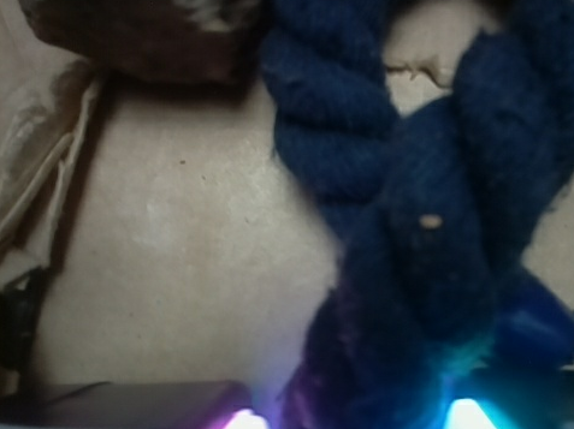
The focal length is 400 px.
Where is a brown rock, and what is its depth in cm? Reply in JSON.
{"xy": [164, 27], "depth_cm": 4.4}
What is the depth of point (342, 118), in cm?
5.4
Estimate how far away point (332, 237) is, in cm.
5.9
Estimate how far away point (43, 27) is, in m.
0.045
